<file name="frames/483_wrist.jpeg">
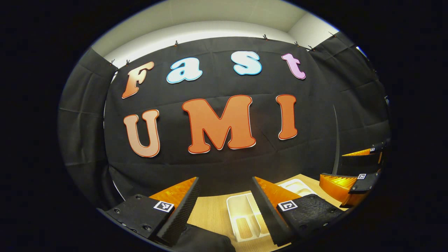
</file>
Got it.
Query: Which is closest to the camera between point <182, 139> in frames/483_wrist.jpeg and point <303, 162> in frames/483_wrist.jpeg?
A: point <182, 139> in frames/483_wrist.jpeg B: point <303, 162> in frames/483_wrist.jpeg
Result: A
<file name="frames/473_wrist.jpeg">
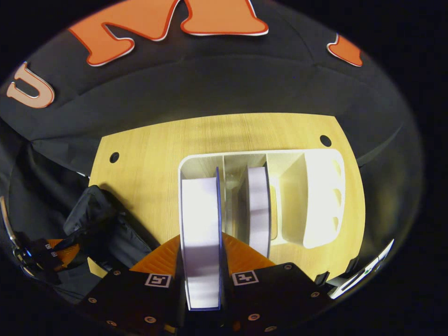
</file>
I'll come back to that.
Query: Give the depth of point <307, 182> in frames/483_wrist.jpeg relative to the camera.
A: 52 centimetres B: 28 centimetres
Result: A
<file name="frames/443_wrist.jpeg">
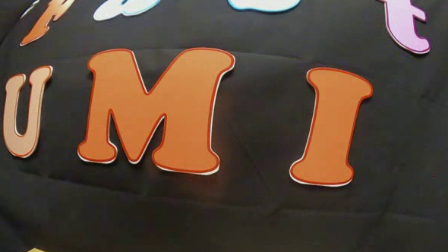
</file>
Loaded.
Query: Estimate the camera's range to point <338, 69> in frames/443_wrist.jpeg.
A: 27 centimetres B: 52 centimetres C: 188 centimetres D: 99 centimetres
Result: B
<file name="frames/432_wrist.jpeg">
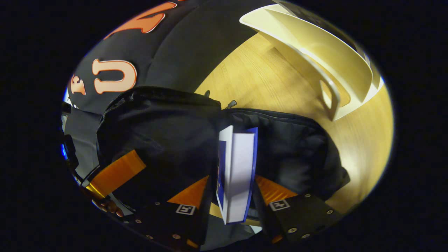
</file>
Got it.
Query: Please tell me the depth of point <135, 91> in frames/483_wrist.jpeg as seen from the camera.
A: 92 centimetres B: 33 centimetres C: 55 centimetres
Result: C
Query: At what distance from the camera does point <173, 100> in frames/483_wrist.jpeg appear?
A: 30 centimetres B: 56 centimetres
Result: B
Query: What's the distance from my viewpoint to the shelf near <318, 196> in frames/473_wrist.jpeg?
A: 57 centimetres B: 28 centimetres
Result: B
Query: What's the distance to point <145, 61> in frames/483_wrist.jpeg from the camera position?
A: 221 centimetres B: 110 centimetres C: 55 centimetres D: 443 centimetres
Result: C
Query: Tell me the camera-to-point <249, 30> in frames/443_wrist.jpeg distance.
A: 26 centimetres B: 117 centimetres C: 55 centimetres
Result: C
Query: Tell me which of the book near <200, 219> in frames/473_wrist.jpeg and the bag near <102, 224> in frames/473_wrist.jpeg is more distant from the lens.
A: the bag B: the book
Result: A
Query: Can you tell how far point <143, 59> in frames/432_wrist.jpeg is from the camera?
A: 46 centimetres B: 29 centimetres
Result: B
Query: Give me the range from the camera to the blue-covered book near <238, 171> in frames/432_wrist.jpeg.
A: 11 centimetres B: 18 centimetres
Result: A
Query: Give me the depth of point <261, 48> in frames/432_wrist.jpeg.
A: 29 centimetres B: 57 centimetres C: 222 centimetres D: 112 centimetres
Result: A
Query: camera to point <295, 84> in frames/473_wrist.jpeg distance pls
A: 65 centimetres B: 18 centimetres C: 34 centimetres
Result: C
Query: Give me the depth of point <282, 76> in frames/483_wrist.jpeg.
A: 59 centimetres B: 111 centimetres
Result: A
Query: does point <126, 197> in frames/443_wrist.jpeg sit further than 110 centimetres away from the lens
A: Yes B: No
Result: B
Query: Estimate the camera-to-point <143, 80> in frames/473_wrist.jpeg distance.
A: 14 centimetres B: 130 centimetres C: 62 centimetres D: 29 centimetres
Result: D
